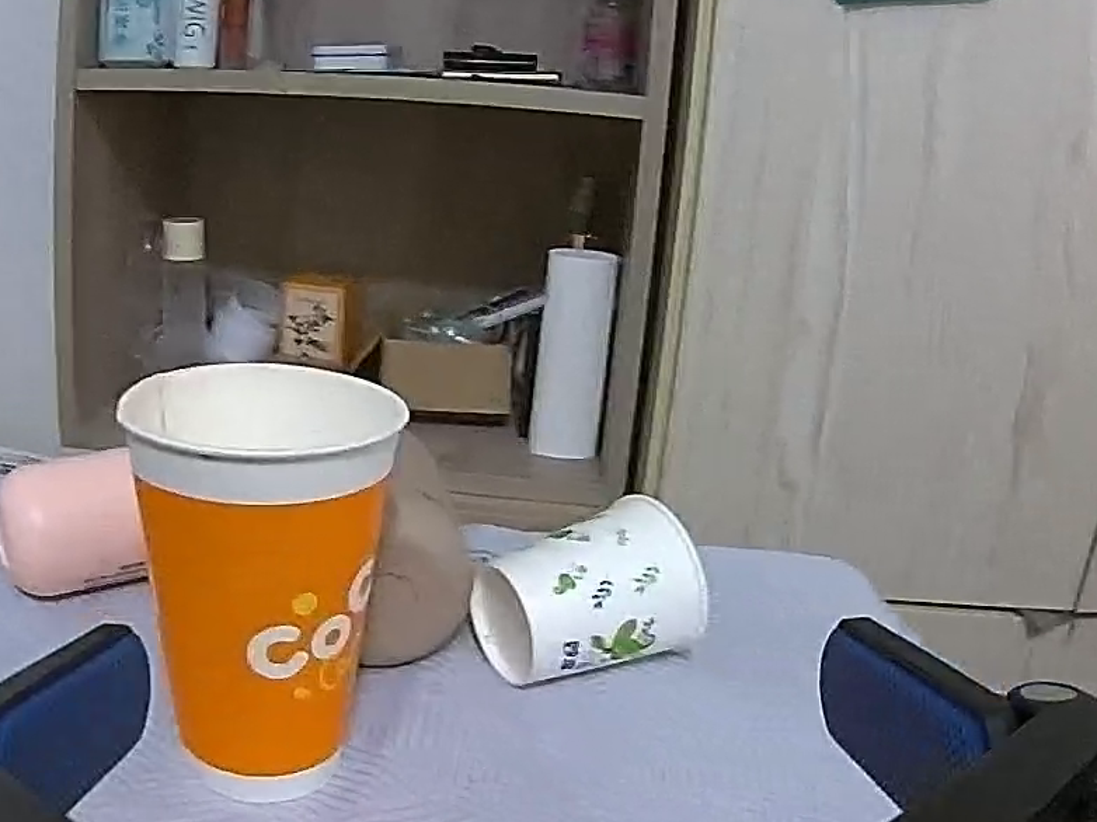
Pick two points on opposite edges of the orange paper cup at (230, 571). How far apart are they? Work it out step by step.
True span ~ 13.9 cm
Edges: (194, 758), (272, 363)
Span in pixels = sqrt((272 - 194)**2 + (758 - 363)**2) = 403 px
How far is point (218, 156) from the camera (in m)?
1.06
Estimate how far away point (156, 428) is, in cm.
31.9
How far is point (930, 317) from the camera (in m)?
0.72
